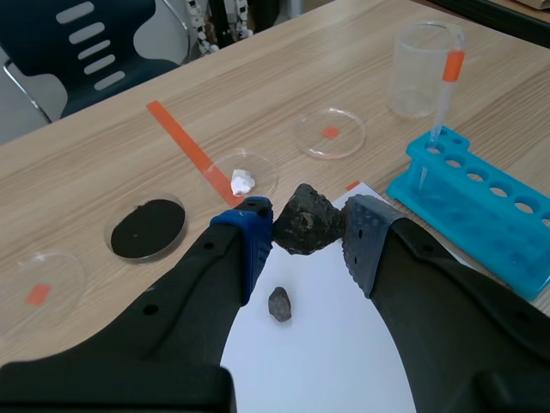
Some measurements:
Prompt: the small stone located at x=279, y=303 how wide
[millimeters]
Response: 19 mm

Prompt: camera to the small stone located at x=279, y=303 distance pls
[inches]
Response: 11.3 in

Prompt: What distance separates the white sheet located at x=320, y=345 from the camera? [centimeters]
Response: 28.1 cm

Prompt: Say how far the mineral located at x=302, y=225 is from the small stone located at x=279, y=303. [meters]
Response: 0.165 m

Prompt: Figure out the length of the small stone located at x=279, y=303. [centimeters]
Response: 3.0 cm

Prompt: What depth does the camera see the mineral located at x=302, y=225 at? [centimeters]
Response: 13.8 cm

